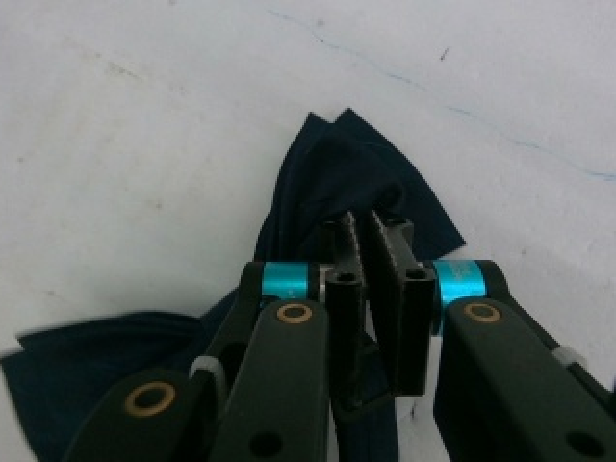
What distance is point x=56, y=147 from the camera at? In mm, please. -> 133 millimeters
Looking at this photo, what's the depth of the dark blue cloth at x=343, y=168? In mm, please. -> 97 millimeters
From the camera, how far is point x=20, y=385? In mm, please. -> 107 millimeters
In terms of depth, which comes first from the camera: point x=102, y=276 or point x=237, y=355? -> point x=237, y=355
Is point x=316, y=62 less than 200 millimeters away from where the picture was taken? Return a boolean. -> true
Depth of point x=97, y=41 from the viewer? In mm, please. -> 137 millimeters
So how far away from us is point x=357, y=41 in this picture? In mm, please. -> 124 millimeters
